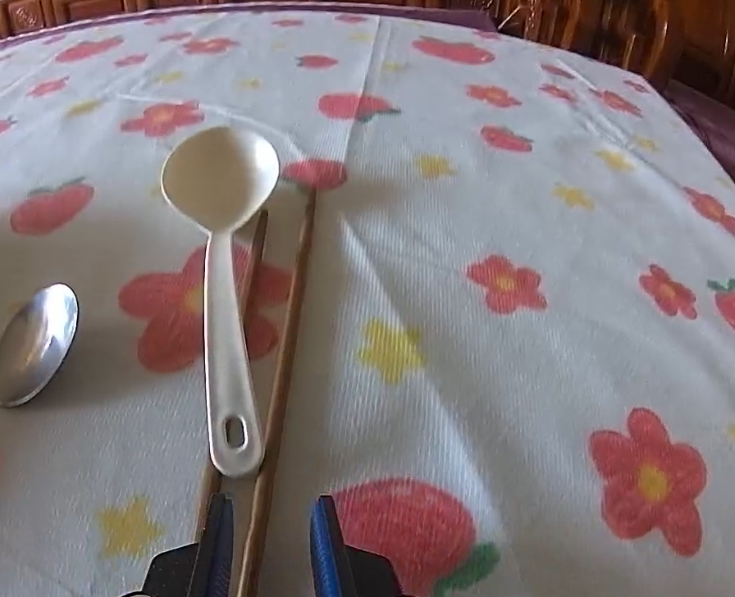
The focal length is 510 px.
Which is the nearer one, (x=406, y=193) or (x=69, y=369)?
(x=69, y=369)

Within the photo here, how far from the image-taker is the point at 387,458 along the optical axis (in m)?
0.15

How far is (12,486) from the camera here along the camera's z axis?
12.4 centimetres

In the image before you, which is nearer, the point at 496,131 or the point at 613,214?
the point at 613,214

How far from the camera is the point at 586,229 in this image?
0.818 ft

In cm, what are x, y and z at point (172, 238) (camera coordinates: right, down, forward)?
(-8.6, -2.9, 21.4)

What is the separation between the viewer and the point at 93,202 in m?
0.23

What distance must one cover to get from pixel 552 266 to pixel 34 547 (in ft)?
0.76

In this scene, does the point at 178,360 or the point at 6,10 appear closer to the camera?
the point at 178,360

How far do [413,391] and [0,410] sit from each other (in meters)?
0.15

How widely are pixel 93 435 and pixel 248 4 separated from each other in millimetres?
1131

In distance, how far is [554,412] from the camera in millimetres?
166

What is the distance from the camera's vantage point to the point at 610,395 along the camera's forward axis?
0.17 metres

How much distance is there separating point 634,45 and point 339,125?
2.134 feet

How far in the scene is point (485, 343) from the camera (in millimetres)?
185

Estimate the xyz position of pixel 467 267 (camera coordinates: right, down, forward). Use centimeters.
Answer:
(4.3, -1.4, 21.4)

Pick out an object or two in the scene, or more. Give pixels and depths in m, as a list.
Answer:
- chopsticks [274, 409]: 0.155 m
- ladle [228, 293]: 0.157 m
- metal spoon [4, 368]: 0.154 m

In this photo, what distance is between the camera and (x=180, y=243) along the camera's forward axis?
0.21 m
